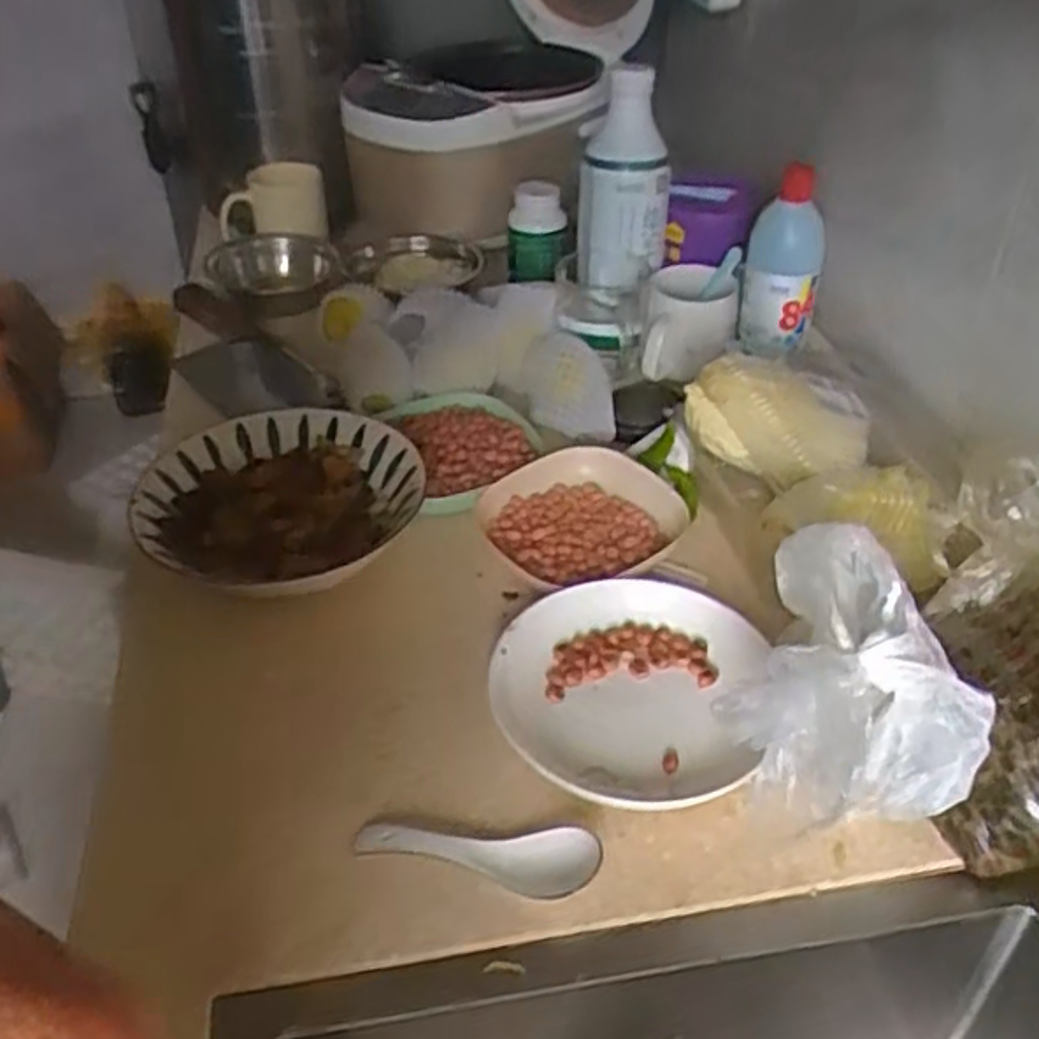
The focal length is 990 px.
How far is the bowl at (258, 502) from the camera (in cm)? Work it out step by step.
Edge pixels: (127, 515), (426, 487)
Real span ≈ 22.2 cm
Apparent span = √((426 - 127)² + (515 - 487)²) = 300 px
Depth = focal length × real span / apparent span = 990 × 22.2 / 300 = 73.3 cm
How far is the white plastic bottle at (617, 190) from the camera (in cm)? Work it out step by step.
Edge pixels: (630, 63), (619, 289)
Real span ≈ 20.6 cm
Apparent span = √((630 - 619)² + (289 - 63)²) = 226 px
Depth = focal length × real span / apparent span = 990 × 20.6 / 226 = 90.2 cm
